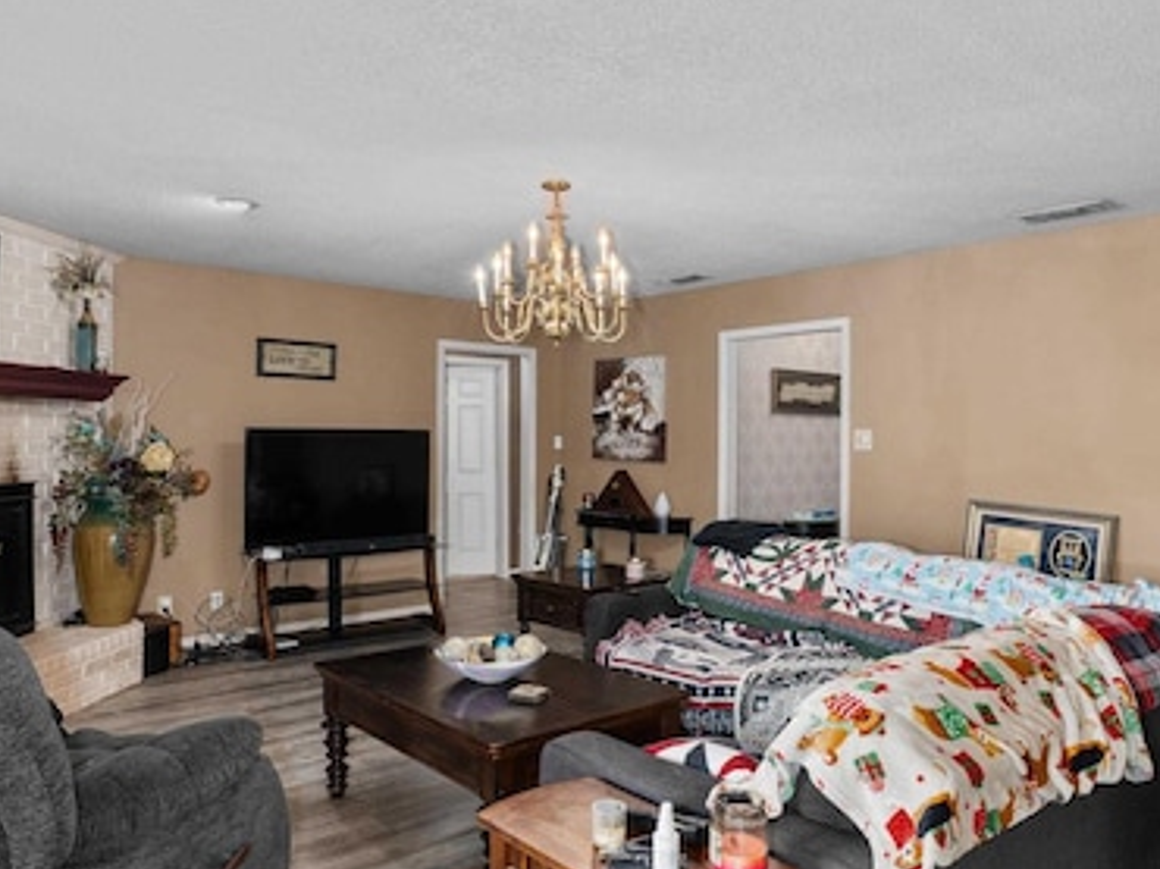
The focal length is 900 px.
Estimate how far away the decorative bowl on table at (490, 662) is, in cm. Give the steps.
Endpoints: (435, 657), (547, 649)
True size: about 37.6 cm
Size in the image = sqrt((547 - 435)^2 + (657 - 649)^2) = 112 px
Depth = focal length * true size / size in the image = 900 * 37.6 / 112 = 302.1 cm
